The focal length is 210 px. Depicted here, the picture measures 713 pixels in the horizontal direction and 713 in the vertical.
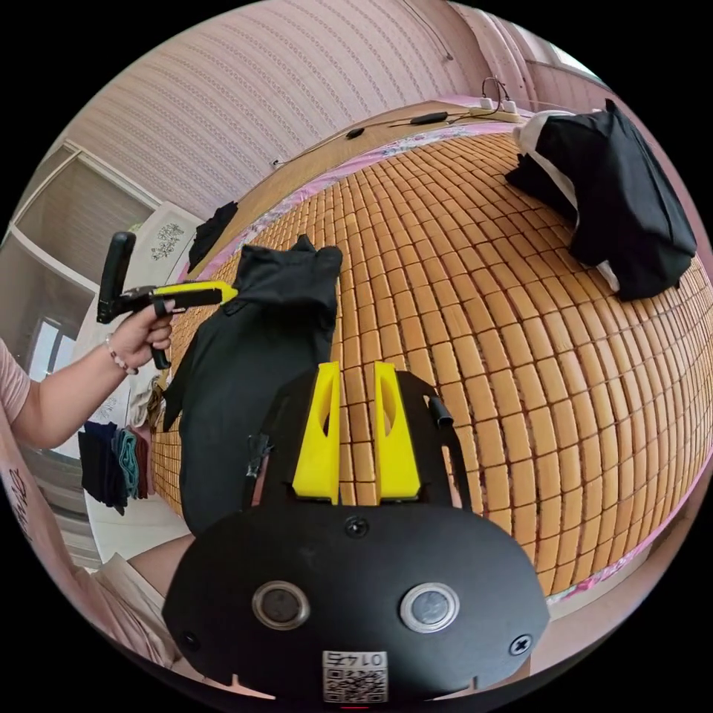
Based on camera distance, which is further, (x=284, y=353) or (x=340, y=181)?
(x=340, y=181)

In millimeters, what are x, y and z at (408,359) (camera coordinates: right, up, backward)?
(65, 7, -264)

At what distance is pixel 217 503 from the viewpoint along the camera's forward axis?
13.77 inches

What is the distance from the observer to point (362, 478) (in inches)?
9.57

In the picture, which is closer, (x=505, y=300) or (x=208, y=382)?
(x=505, y=300)

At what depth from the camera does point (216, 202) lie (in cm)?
143.1

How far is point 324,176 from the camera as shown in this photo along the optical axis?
0.646 m

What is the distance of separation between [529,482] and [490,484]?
0.045 meters

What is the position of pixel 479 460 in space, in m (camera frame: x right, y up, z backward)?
(0.132, -0.104, -0.191)

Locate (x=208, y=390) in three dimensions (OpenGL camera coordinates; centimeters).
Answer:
(-40.8, -7.1, -48.3)

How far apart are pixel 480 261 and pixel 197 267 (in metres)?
1.752

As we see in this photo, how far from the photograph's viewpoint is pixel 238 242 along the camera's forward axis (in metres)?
0.832

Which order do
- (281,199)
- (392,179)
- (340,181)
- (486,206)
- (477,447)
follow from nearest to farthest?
(477,447) < (486,206) < (392,179) < (340,181) < (281,199)

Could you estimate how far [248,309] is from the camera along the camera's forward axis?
0.502 metres

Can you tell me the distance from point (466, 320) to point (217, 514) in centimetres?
61.5

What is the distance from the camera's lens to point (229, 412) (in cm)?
40.8

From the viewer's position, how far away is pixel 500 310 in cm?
22.5

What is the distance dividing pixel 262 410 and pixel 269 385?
0.047 meters

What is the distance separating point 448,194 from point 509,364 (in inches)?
14.71

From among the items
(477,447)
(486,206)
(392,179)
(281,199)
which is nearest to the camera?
(477,447)

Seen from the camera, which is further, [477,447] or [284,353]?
[284,353]

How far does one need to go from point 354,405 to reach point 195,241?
6.562 feet

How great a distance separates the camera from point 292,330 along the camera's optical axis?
0.384 metres
